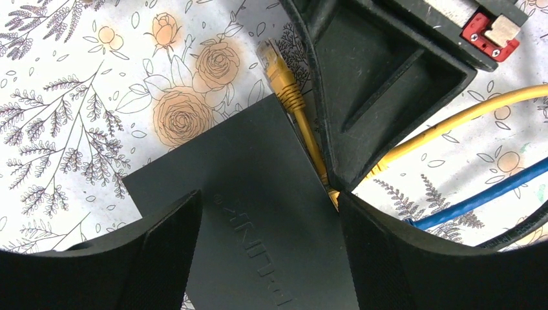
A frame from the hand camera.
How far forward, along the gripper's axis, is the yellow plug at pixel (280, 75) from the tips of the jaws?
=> 5.7 centimetres from the fingertips.
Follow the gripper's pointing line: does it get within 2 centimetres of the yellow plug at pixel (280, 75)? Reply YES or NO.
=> NO
